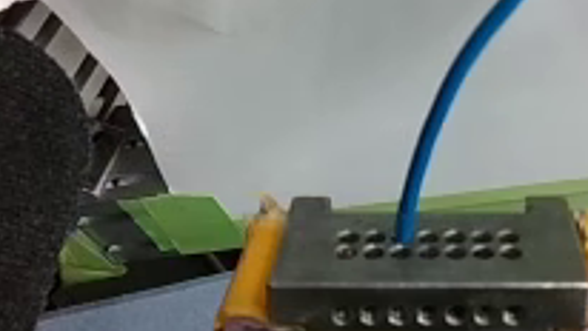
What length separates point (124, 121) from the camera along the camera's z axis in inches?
20.89

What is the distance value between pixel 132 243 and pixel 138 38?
167 millimetres

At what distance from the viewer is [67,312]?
0.554 meters

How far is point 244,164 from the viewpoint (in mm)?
456

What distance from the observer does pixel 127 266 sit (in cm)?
55.6

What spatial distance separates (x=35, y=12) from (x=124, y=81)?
5.5 cm

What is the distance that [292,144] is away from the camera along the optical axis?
0.431m

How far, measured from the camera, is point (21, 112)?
0.419 meters

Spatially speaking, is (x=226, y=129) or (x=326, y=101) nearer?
(x=326, y=101)

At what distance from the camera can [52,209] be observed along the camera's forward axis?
401 millimetres

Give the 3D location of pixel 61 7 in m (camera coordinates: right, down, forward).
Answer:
(-0.109, -0.075, 0.423)

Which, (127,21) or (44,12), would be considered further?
(44,12)

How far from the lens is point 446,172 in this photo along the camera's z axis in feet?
1.367

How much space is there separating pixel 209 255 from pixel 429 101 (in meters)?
0.209

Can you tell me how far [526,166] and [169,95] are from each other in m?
0.179

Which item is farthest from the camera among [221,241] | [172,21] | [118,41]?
[221,241]

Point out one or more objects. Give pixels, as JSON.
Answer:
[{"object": "blue cable", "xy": [489, 29]}, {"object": "small grey perforated block", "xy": [429, 258]}]

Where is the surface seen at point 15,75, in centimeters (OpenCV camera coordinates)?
(-12.9, -4.3, 42.6)
